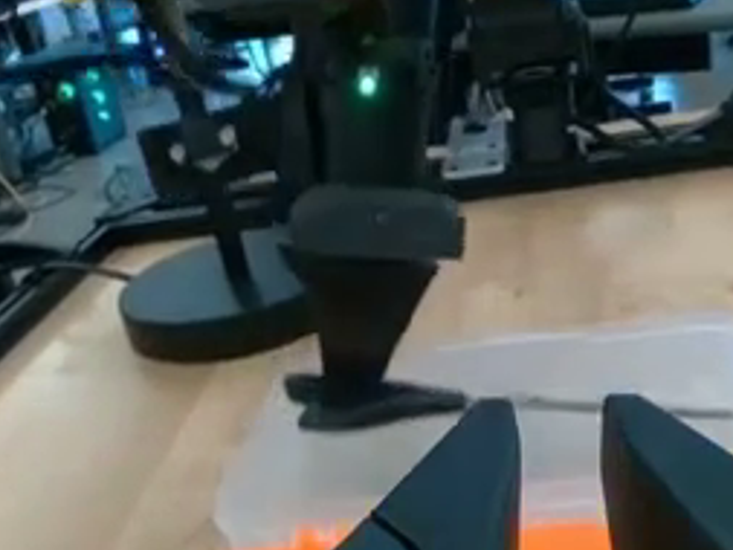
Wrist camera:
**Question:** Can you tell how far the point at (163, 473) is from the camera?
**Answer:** Its depth is about 47.0 cm.

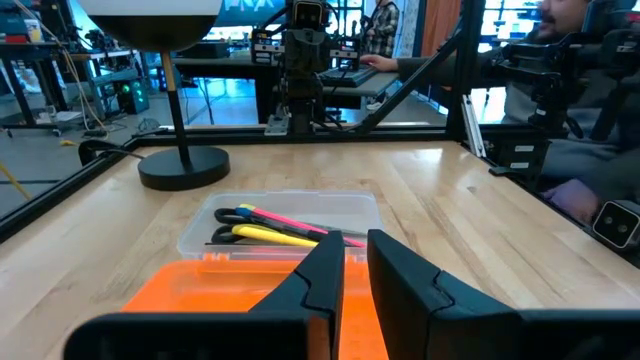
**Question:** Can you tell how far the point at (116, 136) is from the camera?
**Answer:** Its depth is about 351.8 cm.

